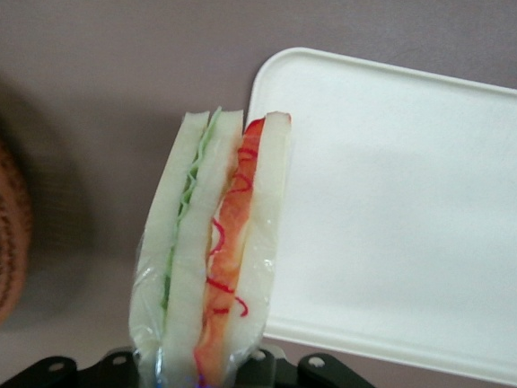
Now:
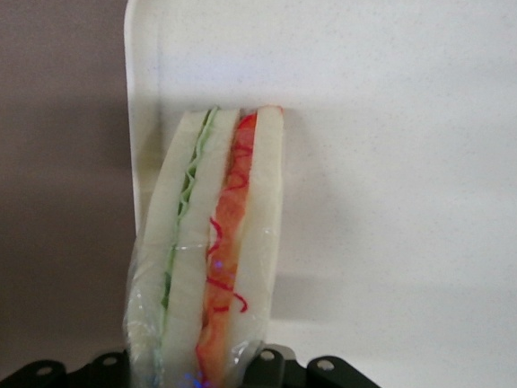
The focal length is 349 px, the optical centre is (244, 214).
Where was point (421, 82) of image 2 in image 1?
[403, 129]
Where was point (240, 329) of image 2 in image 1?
moved
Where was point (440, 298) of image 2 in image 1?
[401, 251]
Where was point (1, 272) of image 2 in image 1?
[124, 216]
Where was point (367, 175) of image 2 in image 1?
[369, 176]
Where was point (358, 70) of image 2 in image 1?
[372, 119]
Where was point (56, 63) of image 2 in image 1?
[199, 91]
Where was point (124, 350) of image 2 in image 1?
on the gripper
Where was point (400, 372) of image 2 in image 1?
[373, 297]
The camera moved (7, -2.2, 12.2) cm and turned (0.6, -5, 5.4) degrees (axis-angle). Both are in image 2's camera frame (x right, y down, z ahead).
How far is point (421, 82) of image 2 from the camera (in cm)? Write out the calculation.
Same point in image 1: (403, 129)
Lens distortion: small
Without the rotation = (403, 129) rotated by (-0.6, 5, -5.4) degrees = (432, 113)
Parallax in y = 113 - 82 = 31 px
Pixels from centre = 113 - 214 = -101 px
Depth = (focal length * move down - pixels from centre * move ahead) / parallax = (349 * (-2.2) - (-101) * 12.2) / 31 = (-767.8 - (-1232.2)) / 31 = 464.4 / 31 = 15.0 cm
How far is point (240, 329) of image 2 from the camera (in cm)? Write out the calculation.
Same point in image 1: it moved, so can't triangulate
Depth ~ 11.5 cm
